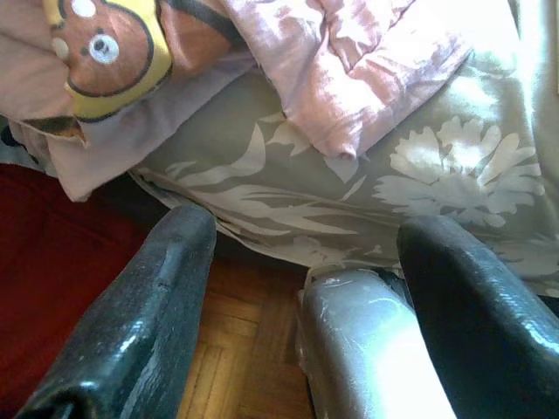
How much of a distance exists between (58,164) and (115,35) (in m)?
0.109

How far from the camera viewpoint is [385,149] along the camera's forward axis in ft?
0.757

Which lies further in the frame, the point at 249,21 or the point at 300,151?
the point at 300,151

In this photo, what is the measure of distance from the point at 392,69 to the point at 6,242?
43.2 cm

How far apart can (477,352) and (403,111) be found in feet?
0.576

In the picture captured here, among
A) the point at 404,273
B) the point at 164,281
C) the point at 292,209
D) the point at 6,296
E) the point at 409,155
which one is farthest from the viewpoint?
the point at 6,296

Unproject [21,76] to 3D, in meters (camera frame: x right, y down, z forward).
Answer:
(-0.151, -0.079, 0.204)

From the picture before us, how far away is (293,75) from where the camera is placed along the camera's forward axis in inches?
8.04

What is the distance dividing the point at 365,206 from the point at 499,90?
11.7 cm

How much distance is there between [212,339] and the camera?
1.950 ft

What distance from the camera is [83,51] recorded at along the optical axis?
165 millimetres

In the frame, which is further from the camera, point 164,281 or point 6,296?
point 6,296

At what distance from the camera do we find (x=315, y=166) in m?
0.243

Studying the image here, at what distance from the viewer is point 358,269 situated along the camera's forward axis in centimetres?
26.8

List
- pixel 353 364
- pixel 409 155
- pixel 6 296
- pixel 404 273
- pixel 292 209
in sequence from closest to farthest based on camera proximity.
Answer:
1. pixel 404 273
2. pixel 353 364
3. pixel 409 155
4. pixel 292 209
5. pixel 6 296

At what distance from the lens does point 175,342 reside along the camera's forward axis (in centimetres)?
6.5

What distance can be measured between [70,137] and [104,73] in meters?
0.060

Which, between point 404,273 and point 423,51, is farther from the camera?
point 423,51

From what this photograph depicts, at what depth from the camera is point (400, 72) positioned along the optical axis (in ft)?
0.671

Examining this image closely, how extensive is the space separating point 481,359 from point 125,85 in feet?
0.613

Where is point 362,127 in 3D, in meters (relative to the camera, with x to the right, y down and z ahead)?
(0.051, -0.049, 0.206)

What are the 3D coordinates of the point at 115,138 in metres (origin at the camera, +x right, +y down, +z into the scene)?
(-0.109, -0.048, 0.234)

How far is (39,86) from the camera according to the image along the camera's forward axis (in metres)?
0.206
